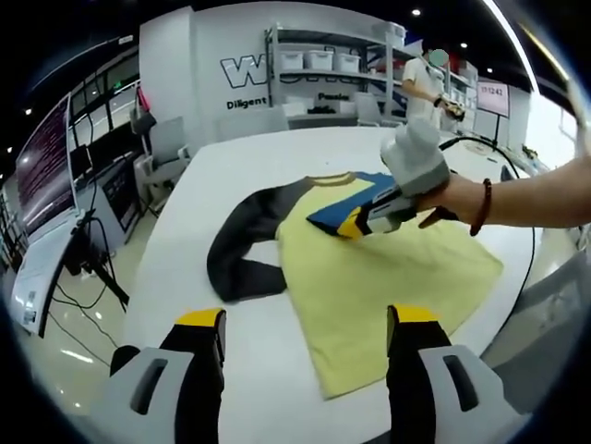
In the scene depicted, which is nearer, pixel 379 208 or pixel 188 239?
pixel 379 208

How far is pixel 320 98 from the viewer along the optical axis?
2.46 metres

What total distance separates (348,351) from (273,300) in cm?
11.1

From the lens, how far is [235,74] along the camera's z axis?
1.93 metres

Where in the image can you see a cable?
[496, 142]

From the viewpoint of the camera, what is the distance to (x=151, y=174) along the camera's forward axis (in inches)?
64.14

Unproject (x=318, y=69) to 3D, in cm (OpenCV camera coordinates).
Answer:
(20.2, -168.9, 169.3)

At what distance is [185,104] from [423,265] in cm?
260.8

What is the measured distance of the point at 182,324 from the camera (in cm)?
7.6

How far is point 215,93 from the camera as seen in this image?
1.97m

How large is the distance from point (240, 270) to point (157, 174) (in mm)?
2009

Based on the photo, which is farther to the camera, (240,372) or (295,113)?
(295,113)

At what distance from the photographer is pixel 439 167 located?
0.16m

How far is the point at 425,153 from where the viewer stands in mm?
156

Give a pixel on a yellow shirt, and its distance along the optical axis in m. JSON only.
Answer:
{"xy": [388, 277], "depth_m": 0.243}

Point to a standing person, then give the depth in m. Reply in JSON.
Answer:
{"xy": [425, 83], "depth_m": 1.036}

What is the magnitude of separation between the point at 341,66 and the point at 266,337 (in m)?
2.58

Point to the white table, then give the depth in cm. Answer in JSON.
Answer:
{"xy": [249, 361], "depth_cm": 16.6}

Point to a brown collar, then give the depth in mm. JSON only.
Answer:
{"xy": [332, 180], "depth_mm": 474}

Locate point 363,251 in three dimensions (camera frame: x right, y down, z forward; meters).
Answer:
(0.097, 0.044, 0.286)

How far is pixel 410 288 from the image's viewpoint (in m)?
0.23

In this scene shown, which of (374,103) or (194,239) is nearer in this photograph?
(194,239)
